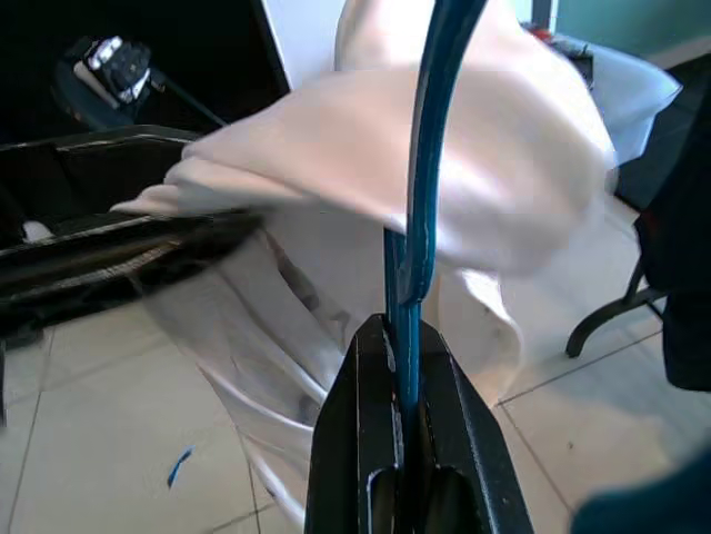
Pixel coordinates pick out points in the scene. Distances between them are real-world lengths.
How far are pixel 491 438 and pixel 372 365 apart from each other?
0.074 ft

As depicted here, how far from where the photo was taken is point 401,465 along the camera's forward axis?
0.215 ft

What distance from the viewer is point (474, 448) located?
0.215 feet

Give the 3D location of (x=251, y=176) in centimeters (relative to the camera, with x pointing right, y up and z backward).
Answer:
(-2.0, 1.6, -8.0)

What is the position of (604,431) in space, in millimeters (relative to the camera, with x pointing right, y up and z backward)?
(478, -327, -856)

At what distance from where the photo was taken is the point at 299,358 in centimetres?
14.5

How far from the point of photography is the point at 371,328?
0.289 ft

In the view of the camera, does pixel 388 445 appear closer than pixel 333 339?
Yes

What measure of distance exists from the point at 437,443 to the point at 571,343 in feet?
3.122

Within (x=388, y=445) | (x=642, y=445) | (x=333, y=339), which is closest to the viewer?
(x=388, y=445)

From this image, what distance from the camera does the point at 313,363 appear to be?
0.478 feet

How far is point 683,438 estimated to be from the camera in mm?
832

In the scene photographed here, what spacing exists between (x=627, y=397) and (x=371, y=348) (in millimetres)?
999

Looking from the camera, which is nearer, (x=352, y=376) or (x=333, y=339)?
(x=352, y=376)

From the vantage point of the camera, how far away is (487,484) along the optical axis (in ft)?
0.201

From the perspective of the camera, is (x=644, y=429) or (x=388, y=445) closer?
(x=388, y=445)

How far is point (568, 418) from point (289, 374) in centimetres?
89.5

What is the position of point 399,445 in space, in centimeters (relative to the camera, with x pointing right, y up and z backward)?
(0.6, -2.8, -6.7)

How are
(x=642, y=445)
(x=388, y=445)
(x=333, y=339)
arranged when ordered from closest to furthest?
(x=388, y=445), (x=333, y=339), (x=642, y=445)

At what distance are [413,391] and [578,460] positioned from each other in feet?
3.062

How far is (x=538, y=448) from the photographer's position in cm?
85.6

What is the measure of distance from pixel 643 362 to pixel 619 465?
227 millimetres

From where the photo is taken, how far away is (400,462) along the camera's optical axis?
0.065 meters
